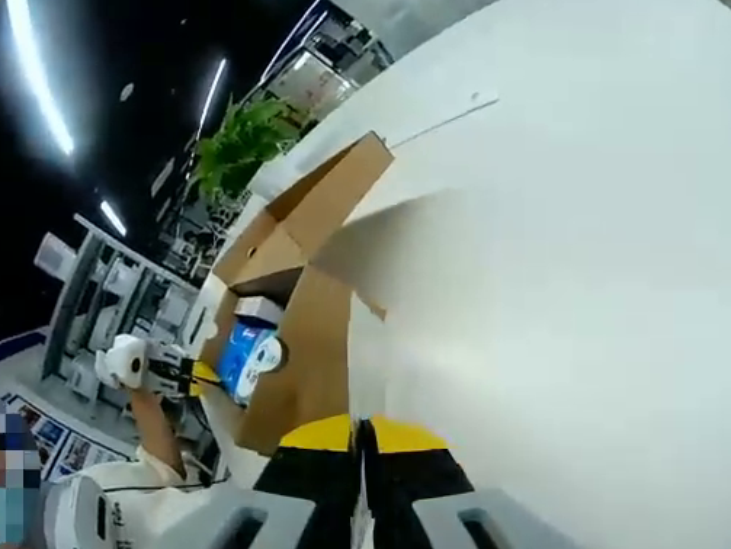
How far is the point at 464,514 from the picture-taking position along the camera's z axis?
0.05 metres

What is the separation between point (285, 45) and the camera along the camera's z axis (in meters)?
3.98

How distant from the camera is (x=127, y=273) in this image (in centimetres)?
188.9

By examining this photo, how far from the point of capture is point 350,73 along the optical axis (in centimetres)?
450.8

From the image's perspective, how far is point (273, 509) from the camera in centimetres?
4.9

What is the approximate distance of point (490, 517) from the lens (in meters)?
0.05

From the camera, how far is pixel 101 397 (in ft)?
5.74

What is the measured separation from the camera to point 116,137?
2.44 meters
